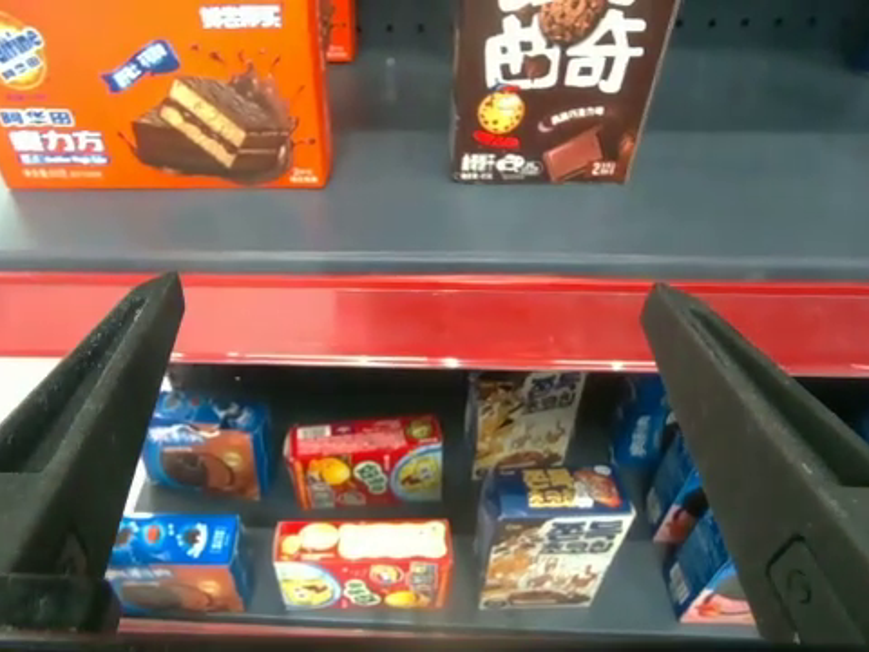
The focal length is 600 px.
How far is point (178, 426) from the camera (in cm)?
60.7
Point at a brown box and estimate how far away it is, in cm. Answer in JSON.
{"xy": [556, 57], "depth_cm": 26.4}
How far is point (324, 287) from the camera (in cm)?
25.9
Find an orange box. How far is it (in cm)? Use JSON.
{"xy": [134, 93], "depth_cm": 27.8}
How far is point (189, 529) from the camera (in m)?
0.523
